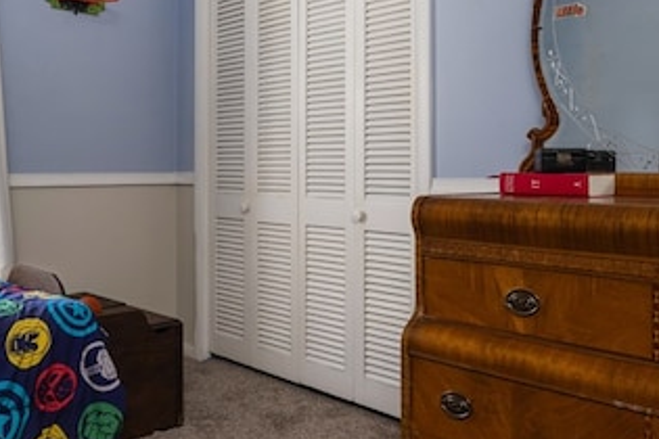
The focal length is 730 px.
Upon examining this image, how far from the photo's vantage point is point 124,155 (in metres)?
3.62

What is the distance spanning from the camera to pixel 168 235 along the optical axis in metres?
3.85

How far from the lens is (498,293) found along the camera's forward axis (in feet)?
6.19

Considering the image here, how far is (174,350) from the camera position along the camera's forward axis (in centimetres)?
276

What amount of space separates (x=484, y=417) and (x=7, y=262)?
6.80 ft

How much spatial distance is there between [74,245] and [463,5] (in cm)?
208

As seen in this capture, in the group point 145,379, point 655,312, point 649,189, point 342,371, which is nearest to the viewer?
point 655,312

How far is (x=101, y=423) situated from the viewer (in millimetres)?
2331

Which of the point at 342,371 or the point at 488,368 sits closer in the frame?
the point at 488,368

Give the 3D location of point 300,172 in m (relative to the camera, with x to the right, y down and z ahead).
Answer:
(-0.14, -0.21, 3.30)

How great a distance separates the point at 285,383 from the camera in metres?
3.42

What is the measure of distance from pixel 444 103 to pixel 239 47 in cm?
121

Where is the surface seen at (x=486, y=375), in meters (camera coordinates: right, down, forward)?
(0.36, 0.37, 1.87)

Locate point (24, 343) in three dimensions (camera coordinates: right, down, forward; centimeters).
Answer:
(-93, 38, 215)

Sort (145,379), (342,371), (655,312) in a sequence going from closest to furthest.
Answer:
(655,312), (145,379), (342,371)

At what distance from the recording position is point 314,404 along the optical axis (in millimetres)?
3159

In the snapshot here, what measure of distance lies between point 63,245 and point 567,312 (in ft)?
7.93

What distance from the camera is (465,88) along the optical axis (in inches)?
107

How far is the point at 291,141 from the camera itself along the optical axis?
3.33m

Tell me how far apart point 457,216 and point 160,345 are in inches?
52.1

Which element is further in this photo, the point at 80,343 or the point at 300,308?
the point at 300,308

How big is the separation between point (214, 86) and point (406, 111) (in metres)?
1.18

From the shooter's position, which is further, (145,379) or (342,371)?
(342,371)
